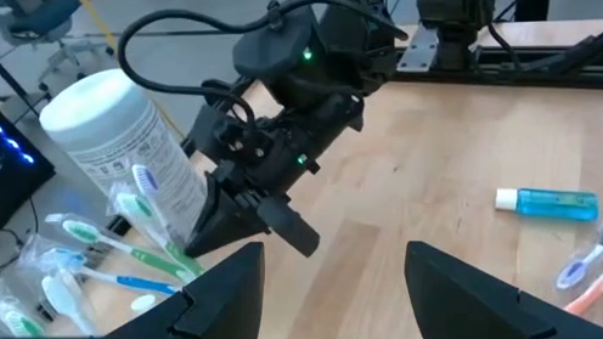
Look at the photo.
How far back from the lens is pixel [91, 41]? Pixel [91, 41] sits about 3468 millimeters away.
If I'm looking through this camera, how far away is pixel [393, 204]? It's about 473 millimeters away.
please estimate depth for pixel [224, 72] The camera is 2809 millimeters from pixel [224, 72].
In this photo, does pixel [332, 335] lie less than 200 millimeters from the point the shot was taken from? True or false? False.
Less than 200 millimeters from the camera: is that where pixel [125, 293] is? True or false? False.
